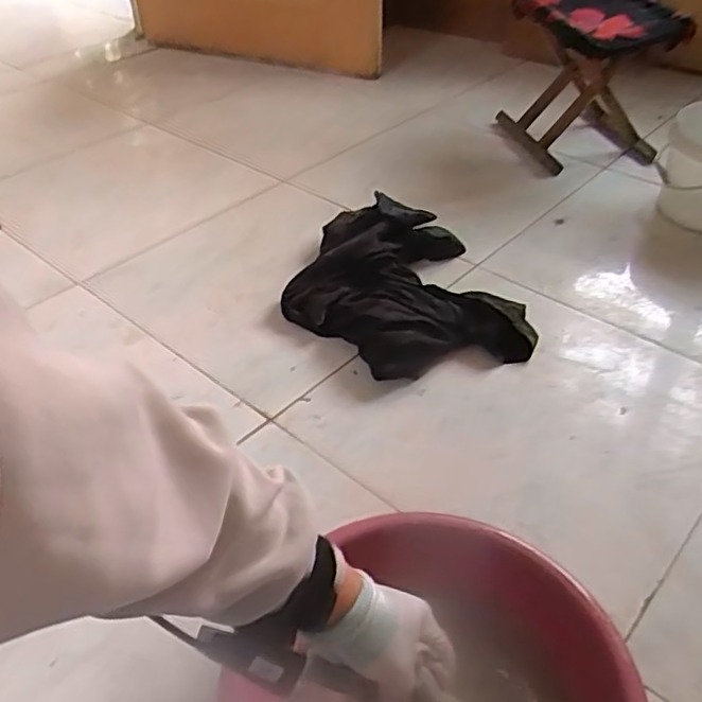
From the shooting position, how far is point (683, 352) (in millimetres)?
1063

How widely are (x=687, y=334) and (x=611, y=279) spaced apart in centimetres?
19.5

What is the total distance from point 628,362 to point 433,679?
69.7cm

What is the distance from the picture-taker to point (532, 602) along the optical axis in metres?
0.647

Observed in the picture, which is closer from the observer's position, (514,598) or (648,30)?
(514,598)

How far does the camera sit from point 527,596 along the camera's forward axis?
2.133 feet

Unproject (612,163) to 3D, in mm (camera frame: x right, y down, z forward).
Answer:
(609, -436, 1561)

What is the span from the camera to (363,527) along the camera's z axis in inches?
28.33

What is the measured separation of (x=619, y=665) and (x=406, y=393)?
496mm

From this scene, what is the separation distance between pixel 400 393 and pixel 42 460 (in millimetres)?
820

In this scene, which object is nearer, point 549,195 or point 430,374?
point 430,374

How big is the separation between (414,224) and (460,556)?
0.742 metres

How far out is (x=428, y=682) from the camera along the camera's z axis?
50.0 centimetres

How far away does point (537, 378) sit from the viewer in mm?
1028

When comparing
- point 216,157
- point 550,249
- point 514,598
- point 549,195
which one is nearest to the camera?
point 514,598

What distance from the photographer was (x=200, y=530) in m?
0.336

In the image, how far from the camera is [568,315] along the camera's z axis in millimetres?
1148

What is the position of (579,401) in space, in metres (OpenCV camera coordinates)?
(0.335, 0.074, 0.984)

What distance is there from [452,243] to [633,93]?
1.135 meters

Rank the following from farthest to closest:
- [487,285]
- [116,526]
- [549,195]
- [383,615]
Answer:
[549,195], [487,285], [383,615], [116,526]

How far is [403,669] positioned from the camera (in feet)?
1.576

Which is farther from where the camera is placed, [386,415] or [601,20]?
[601,20]

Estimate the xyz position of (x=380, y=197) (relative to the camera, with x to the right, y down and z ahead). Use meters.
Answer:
(0.056, -0.297, 1.297)
